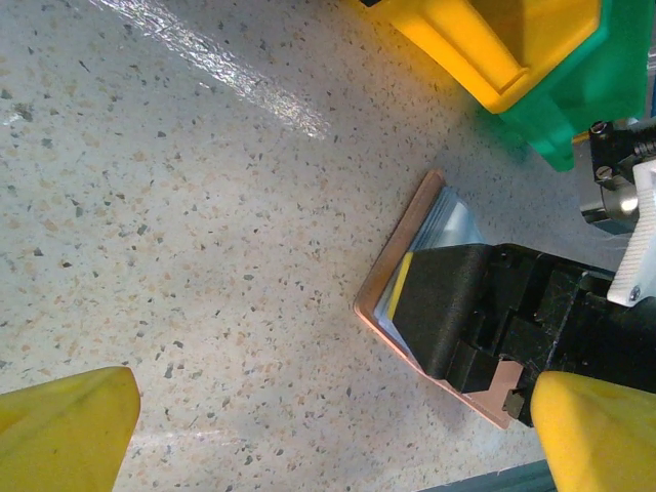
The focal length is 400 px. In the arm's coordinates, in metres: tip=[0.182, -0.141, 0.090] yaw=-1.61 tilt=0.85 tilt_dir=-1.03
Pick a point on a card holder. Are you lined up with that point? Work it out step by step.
Card holder: pixel (395, 256)
Going straight down, the gripper lands at: (187, 328)
Error right in the image ≈ 0.116 m
Error up in the image ≈ 0.023 m
Image right, in the arm's axes = (cos(yaw), sin(yaw)) = (cos(-1.61), sin(-1.61)) = (-0.039, -0.999)
Image up, in the arm's axes = (-sin(yaw), cos(yaw)) = (0.999, -0.039)
Move = error right × image right + error up × image up = 0.116 × (-0.039, -0.999) + 0.023 × (0.999, -0.039) = (0.018, -0.117) m
Target = tip + move = (0.182, -0.141) + (0.018, -0.117) = (0.200, -0.258) m
Distance to move = √(0.018² + (-0.117)²) = 0.118 m
Lined up (within 0.02 m)? 0.118 ≥ 0.02, so no
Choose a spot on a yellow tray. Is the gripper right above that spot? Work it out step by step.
Yellow tray: pixel (482, 42)
Going straight down, the gripper lands at: (187, 328)
Error right in the image ≈ 0.140 m
Error up in the image ≈ 0.136 m
Image right, in the arm's axes = (cos(yaw), sin(yaw)) = (cos(-1.61), sin(-1.61)) = (-0.039, -0.999)
Image up, in the arm's axes = (-sin(yaw), cos(yaw)) = (0.999, -0.039)
Move = error right × image right + error up × image up = 0.140 × (-0.039, -0.999) + 0.136 × (0.999, -0.039) = (0.130, -0.145) m
Target = tip + move = (0.182, -0.141) + (0.130, -0.145) = (0.312, -0.286) m
Distance to move = √(0.130² + (-0.145)²) = 0.195 m
Lined up (within 0.02 m)? 0.195 ≥ 0.02, so no
